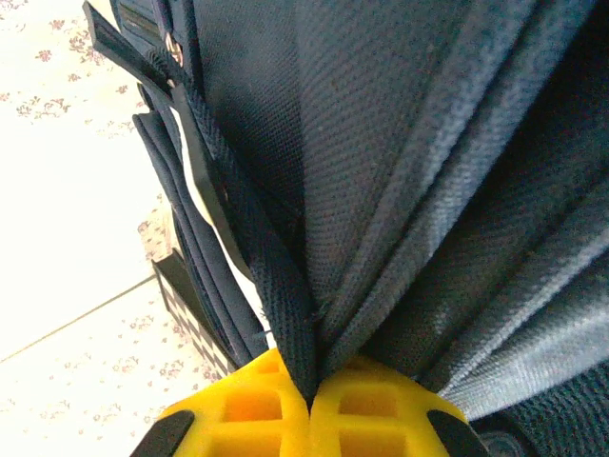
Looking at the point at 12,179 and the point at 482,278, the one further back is the point at 12,179.
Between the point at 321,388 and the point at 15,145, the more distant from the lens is the point at 15,145.
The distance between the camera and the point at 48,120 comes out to 39.1 centimetres.
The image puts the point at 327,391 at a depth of 7.0 centimetres.
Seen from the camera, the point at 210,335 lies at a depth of 56.4 centimetres.
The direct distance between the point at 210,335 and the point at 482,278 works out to 55.5 centimetres.
